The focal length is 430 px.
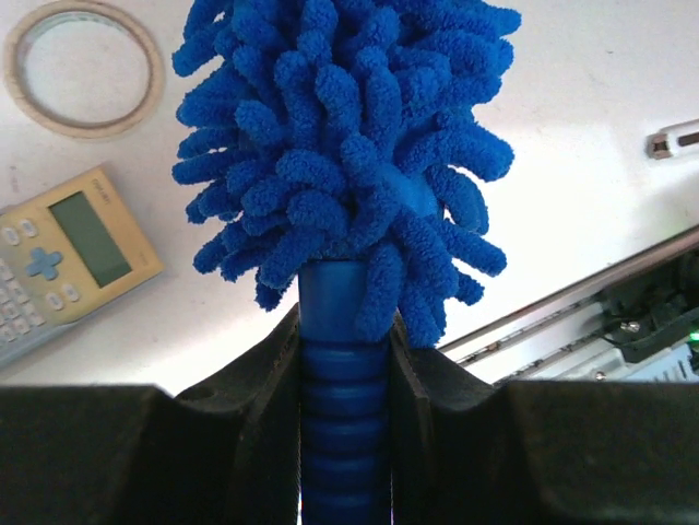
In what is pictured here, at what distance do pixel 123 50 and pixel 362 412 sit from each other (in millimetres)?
303

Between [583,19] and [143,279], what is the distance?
1.399 ft

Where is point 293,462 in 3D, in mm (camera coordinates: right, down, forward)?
(-13, 44, 95)

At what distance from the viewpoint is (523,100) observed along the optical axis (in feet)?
1.192

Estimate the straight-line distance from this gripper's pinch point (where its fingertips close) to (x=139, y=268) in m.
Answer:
0.184

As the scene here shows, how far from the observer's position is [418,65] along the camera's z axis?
0.324 ft

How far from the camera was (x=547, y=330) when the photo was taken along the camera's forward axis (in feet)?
1.179

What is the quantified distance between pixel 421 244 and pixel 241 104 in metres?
0.053

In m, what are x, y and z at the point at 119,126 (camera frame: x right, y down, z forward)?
(-0.154, -0.091, 0.285)

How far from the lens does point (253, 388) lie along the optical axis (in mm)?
78

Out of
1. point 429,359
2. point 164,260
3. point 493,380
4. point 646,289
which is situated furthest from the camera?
point 646,289

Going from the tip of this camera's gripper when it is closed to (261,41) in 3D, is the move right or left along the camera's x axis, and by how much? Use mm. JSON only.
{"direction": "left", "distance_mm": 19}

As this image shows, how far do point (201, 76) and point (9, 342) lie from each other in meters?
0.211

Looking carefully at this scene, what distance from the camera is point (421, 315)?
10.5cm

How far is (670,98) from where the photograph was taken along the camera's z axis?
15.77 inches

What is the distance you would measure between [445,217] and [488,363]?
0.867 feet

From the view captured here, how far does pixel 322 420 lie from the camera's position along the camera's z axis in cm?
10.5

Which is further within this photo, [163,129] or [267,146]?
[163,129]

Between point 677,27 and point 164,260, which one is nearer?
point 164,260

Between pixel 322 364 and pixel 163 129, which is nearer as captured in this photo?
pixel 322 364

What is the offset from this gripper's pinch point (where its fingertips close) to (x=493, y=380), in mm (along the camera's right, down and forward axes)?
(118, 77, 196)

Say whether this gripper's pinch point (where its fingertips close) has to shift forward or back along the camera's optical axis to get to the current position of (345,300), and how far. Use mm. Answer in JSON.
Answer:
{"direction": "back", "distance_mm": 44}

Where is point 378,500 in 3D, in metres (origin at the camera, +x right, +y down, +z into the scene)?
(0.007, 0.059, 0.105)

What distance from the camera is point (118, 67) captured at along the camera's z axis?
0.949 ft

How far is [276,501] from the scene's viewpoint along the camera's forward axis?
0.075 meters

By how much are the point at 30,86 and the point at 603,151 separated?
44.7 centimetres

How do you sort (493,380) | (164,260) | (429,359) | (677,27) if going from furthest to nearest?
(677,27) → (493,380) → (164,260) → (429,359)
